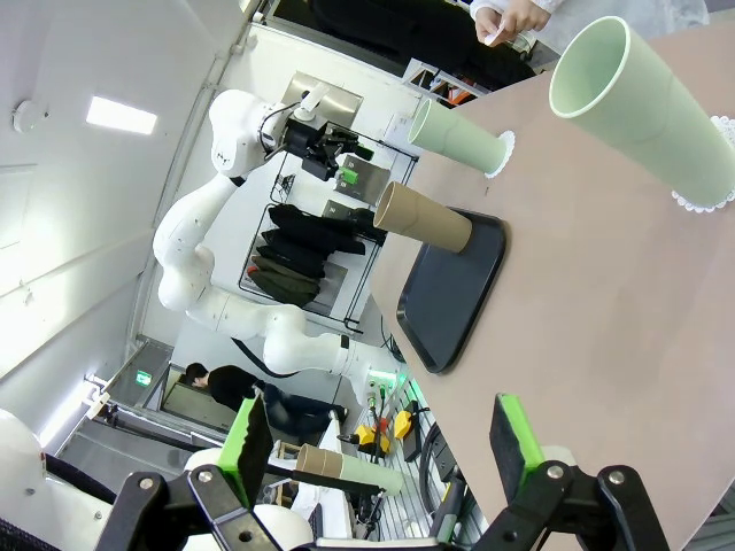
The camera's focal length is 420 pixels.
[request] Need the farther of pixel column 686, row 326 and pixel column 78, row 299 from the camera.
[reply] pixel column 78, row 299
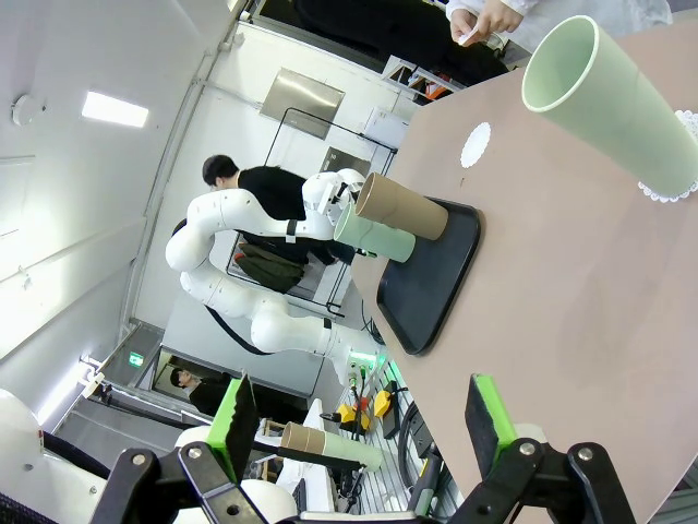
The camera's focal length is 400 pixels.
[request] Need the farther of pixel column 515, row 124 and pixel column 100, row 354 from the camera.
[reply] pixel column 100, row 354
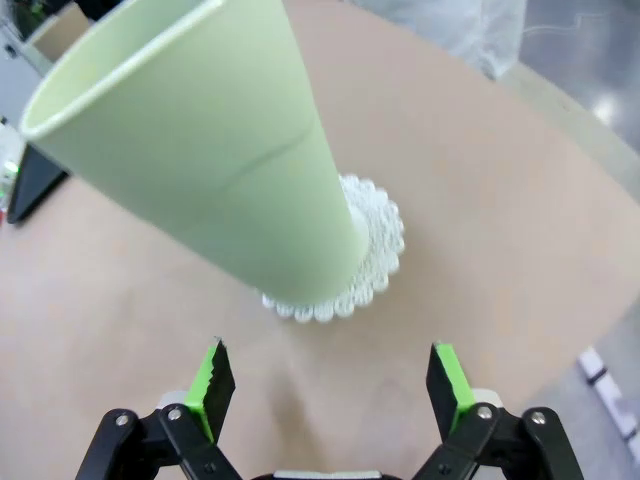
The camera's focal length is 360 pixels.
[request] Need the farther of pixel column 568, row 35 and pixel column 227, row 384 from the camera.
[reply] pixel column 568, row 35
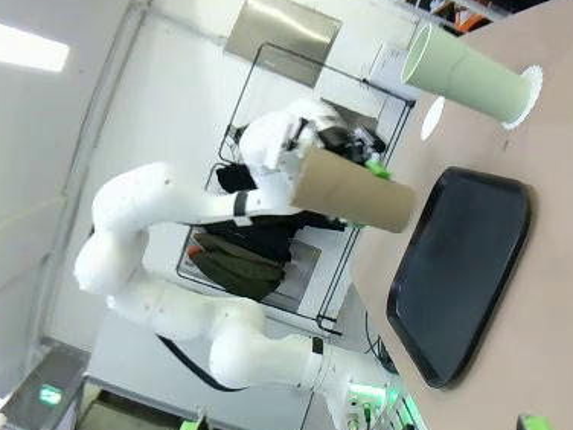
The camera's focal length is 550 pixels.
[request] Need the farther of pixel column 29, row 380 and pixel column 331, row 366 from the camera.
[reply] pixel column 29, row 380
